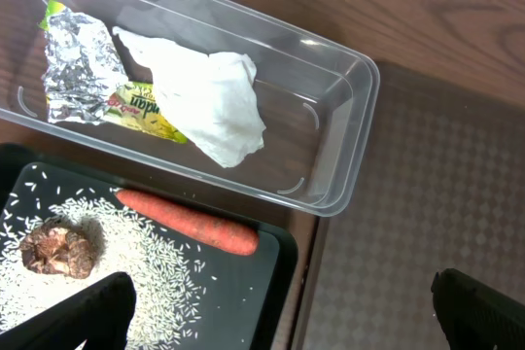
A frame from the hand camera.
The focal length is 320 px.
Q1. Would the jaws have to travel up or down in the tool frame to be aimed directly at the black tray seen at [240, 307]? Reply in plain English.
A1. In the gripper frame, pointing straight at the black tray seen at [240, 307] requires the gripper to move down.

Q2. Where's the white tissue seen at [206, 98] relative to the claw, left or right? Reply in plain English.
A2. To center on the white tissue seen at [206, 98], the arm must translate left.

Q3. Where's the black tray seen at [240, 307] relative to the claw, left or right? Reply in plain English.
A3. To center on the black tray seen at [240, 307], the arm must translate left.

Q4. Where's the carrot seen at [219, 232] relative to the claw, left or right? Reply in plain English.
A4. To center on the carrot seen at [219, 232], the arm must translate left.

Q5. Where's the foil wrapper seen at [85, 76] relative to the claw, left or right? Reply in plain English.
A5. To center on the foil wrapper seen at [85, 76], the arm must translate left.

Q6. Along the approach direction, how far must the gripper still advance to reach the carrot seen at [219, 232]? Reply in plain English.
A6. Measured along the approach axis, the fingertips are short of the carrot seen at [219, 232] by 16.1 cm.

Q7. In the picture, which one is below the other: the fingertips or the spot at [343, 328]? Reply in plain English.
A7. In the picture, the spot at [343, 328] is below the fingertips.

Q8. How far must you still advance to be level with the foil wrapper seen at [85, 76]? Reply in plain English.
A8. Only counting the approach direction, the foil wrapper seen at [85, 76] is forward of the fingertip plane by 22.1 cm.

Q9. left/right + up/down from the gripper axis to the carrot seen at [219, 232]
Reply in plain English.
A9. To center the carrot seen at [219, 232] on the tool axis, the gripper moves 5.9 cm left and 9.9 cm down.

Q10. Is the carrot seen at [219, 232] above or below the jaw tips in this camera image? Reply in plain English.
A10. In the camera image, the carrot seen at [219, 232] is above the jaw tips.

